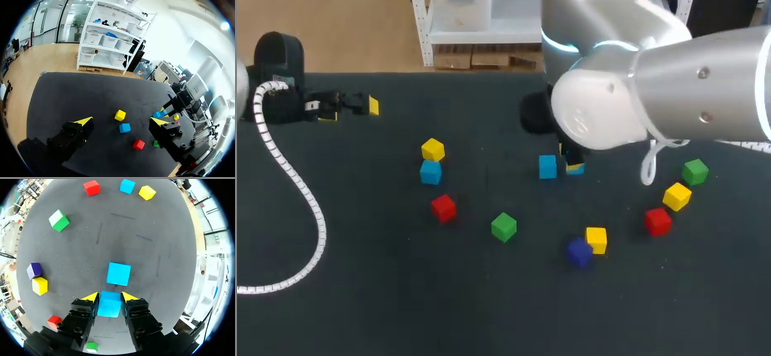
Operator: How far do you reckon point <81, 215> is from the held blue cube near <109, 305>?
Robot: approx. 16.9 centimeters
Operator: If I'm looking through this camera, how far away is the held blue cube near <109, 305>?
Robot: approx. 8.9 centimeters
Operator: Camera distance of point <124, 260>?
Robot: approx. 13.7 centimeters
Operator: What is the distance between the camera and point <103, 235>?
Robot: approx. 13.3 centimeters
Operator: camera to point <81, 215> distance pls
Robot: approx. 12.8 centimeters
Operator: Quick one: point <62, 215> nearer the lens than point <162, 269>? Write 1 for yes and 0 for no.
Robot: 1
